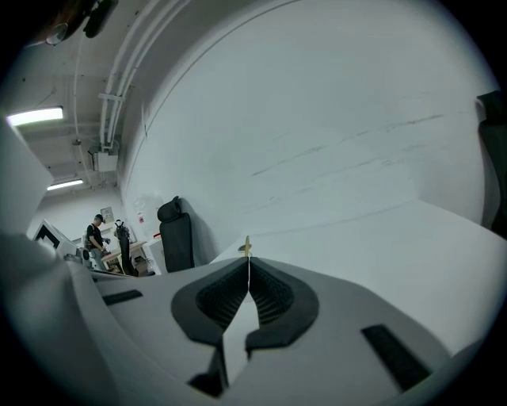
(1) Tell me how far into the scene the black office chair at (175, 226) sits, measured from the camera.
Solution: I'd estimate 0.854 meters.
